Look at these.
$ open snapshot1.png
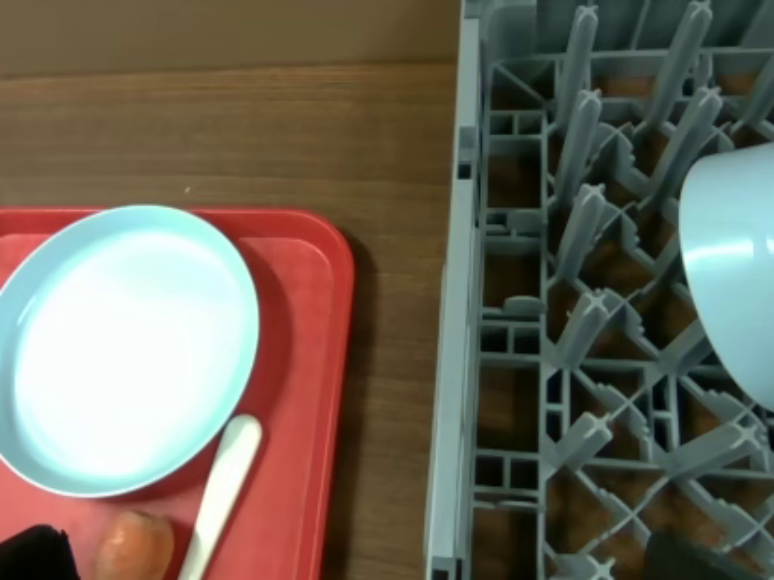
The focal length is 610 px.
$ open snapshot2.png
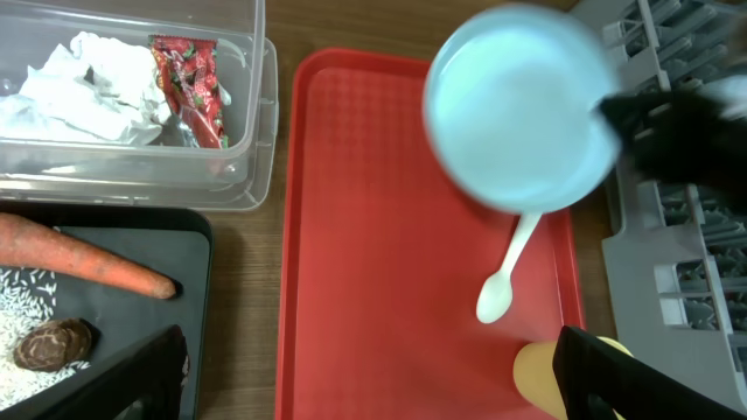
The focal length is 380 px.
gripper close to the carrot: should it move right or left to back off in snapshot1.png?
right
